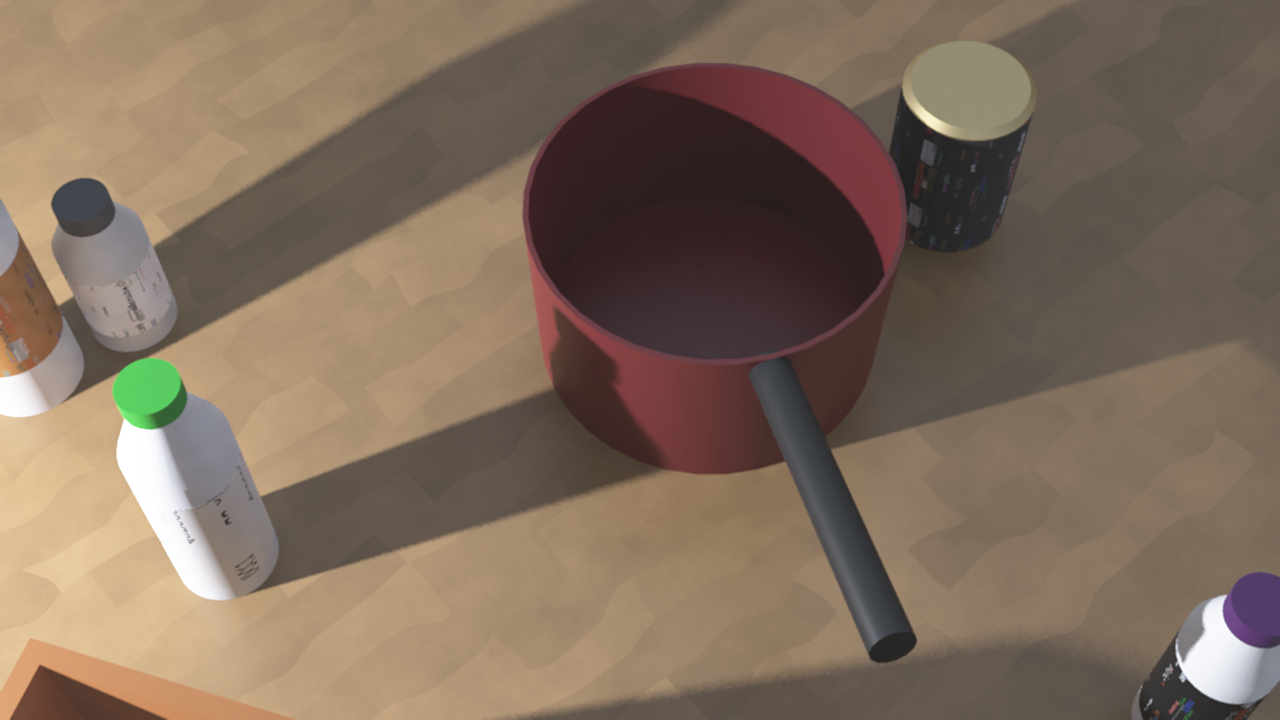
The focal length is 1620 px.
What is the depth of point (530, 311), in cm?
94.7
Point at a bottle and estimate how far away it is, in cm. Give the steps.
Location: (193, 482)
Opposite edges: (140, 503), (241, 452)
Span in the image = √((241 − 140)² + (503 − 452)²) = 113 px
Actual span ≈ 5.2 cm
Distance from the camera = focal length × actual span / span in the image = 1620 × 5.2 / 113 = 74.5 cm
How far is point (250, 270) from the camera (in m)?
0.965
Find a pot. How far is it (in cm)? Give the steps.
Location: (723, 269)
Opposite edges: (546, 368), (873, 361)
Span in the image = √((873 − 546)² + (368 − 361)²) = 327 px
Actual span ≈ 17.8 cm
Distance from the camera = focal length × actual span / span in the image = 1620 × 17.8 / 327 = 88.2 cm
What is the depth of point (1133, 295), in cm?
95.1
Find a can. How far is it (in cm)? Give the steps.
Location: (960, 142)
Opposite edges: (929, 250), (981, 43)
Span in the image = √((981 − 929)² + (250 − 43)²) = 213 px
Actual span ≈ 12.5 cm
Distance from the camera = focal length × actual span / span in the image = 1620 × 12.5 / 213 = 95.1 cm
